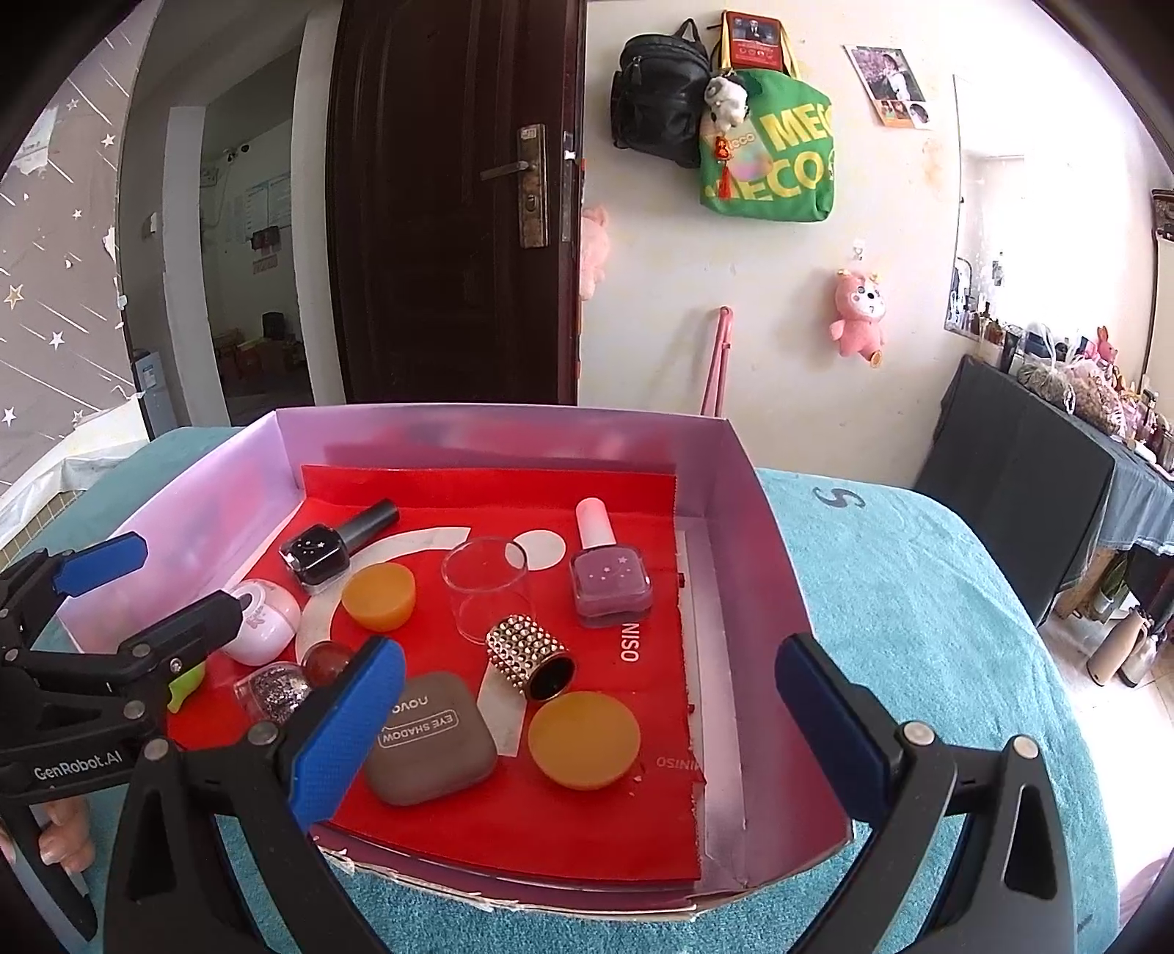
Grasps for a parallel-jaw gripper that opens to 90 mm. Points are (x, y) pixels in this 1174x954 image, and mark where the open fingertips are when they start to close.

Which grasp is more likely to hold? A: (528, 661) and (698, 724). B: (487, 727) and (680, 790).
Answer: B

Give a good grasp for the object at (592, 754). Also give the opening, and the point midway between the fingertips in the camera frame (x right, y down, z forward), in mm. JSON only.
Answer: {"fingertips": [[501, 750], [667, 754]], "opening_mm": 59, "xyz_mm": [-1, 86, 140]}

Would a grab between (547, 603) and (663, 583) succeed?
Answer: Yes

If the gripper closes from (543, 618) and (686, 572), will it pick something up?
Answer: No

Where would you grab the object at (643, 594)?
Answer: [[548, 603], [663, 586]]

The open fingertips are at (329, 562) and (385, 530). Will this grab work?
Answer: No

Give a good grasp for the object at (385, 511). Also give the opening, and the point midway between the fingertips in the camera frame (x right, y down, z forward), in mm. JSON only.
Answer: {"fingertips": [[277, 569], [357, 565]], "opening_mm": 55, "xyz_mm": [-152, 33, 216]}

